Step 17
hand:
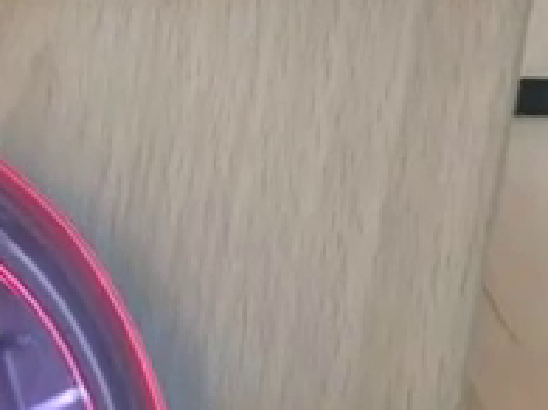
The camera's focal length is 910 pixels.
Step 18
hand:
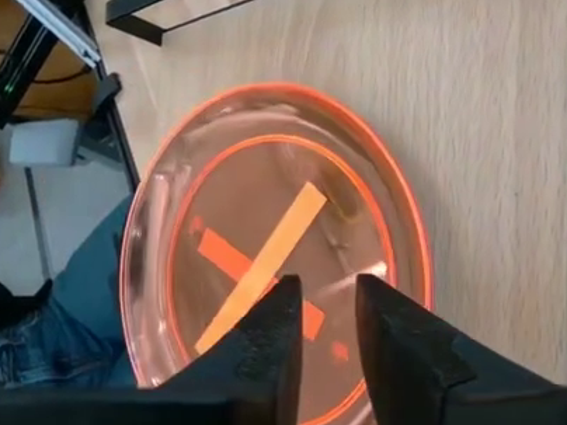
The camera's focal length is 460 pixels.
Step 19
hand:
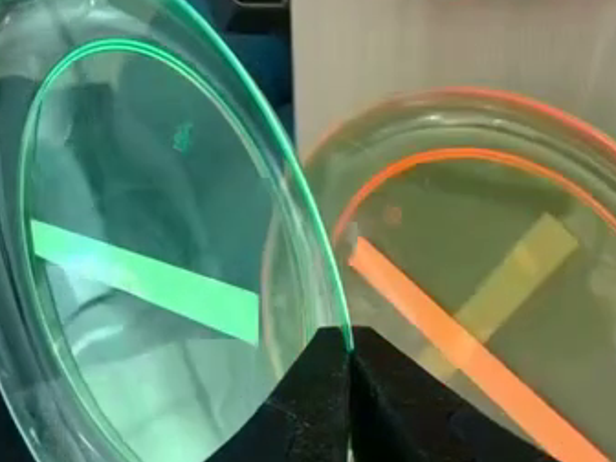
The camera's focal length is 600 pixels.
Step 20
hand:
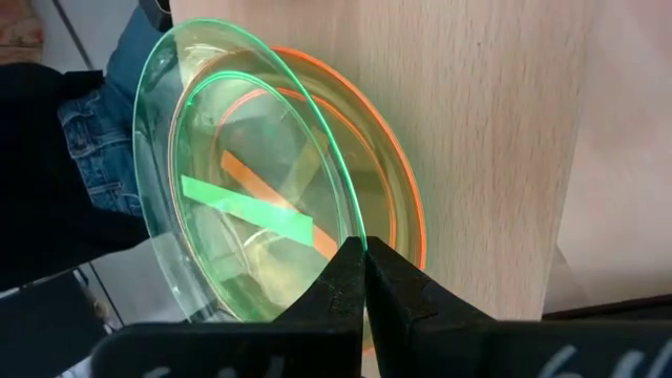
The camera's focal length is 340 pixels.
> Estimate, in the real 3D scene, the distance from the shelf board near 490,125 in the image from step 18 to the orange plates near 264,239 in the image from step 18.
10 centimetres.
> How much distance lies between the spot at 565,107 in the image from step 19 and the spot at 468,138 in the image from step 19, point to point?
3 centimetres.
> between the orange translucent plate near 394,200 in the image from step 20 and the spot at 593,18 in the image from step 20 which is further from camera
The orange translucent plate near 394,200 in the image from step 20.
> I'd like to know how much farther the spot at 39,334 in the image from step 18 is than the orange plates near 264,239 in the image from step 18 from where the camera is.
50 centimetres.
